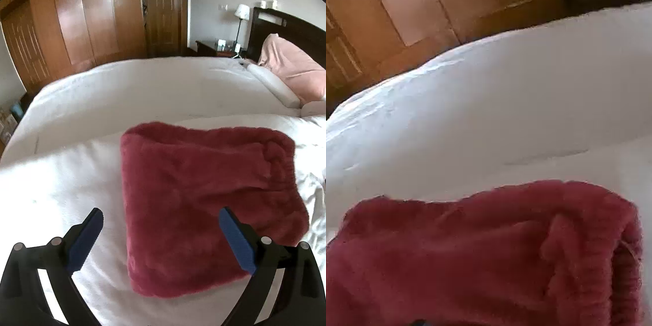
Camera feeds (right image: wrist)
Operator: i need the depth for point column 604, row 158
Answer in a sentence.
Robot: That's 43.8 cm.
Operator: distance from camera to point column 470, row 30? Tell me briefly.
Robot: Maybe 255.9 cm.
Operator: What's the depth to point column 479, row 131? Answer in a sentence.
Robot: It's roughly 72.6 cm from the lens.
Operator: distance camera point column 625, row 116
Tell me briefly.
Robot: About 56.5 cm.
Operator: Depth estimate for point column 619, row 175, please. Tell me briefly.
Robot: Approximately 40.3 cm.
